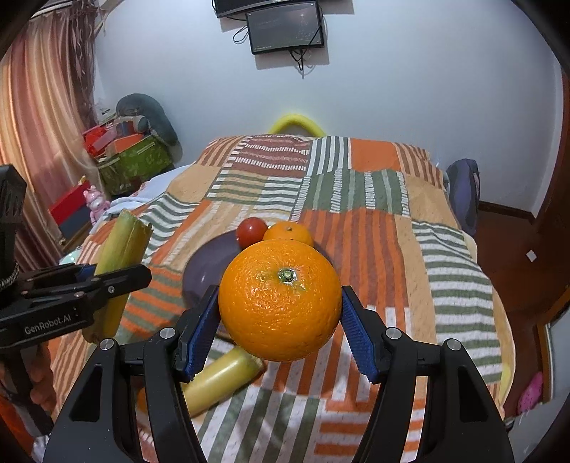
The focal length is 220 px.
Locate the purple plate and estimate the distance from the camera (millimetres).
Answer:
205,265, 287 mm
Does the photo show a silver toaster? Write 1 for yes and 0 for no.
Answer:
0
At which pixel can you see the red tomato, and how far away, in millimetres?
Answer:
251,230, 303 mm
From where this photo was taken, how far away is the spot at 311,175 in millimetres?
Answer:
473 mm.
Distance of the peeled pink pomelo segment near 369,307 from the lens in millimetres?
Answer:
Can't see any peeled pink pomelo segment.
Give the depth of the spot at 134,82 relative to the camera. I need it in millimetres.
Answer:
1128 mm.
